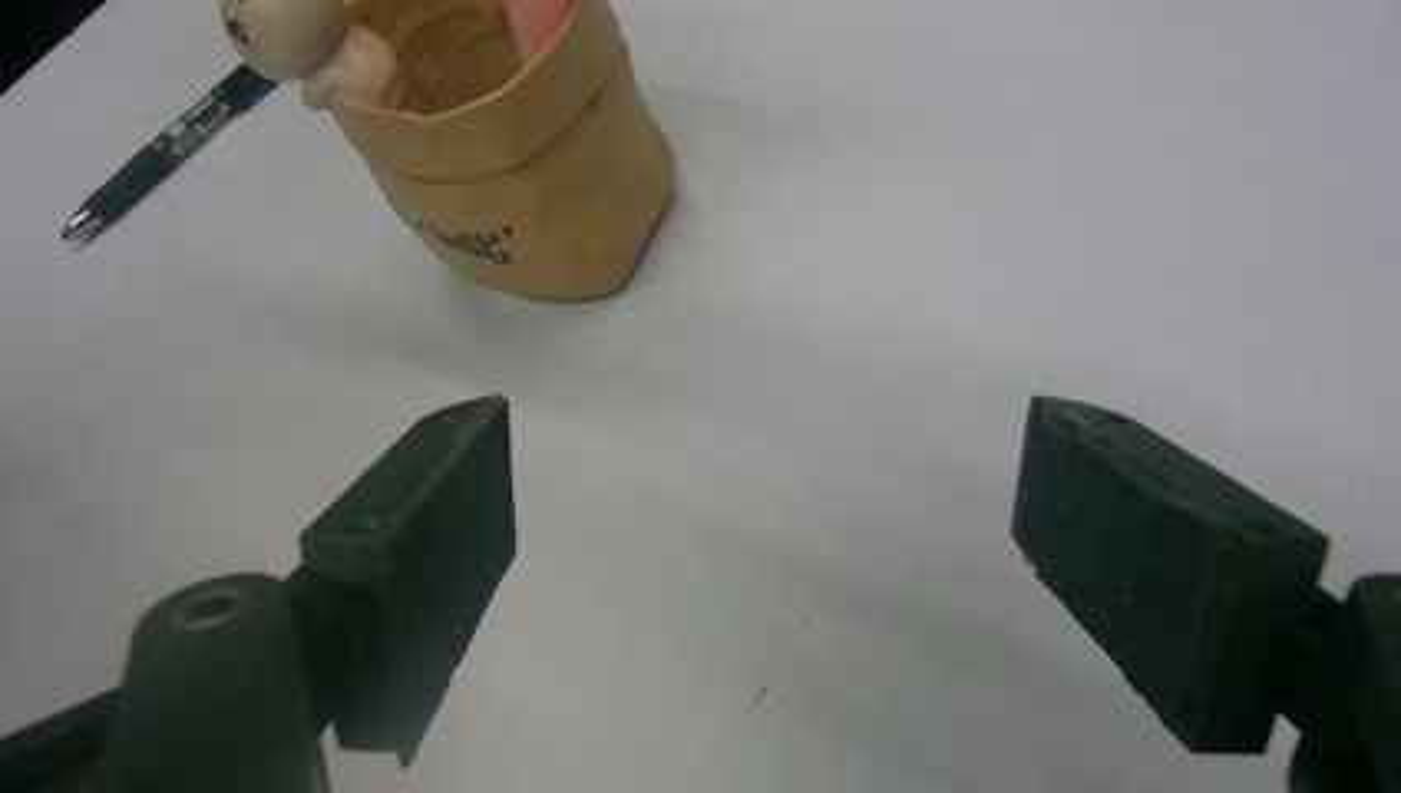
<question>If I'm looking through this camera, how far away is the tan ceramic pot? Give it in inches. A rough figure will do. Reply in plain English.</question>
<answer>Its depth is about 7 inches.</answer>
